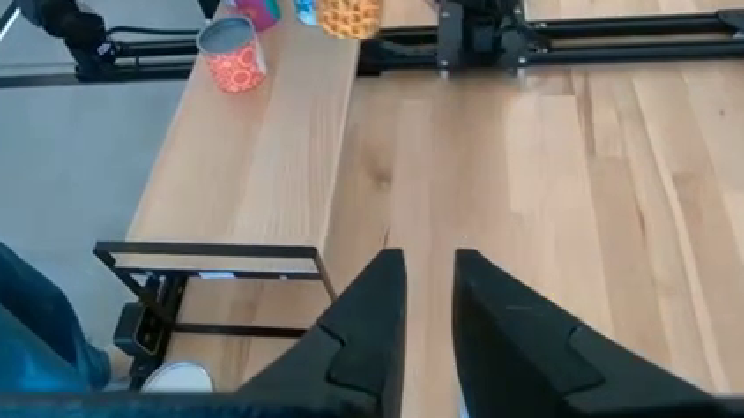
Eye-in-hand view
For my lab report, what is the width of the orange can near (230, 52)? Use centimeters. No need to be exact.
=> Roughly 6 cm
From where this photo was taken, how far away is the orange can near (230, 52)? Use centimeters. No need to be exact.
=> Roughly 60 cm
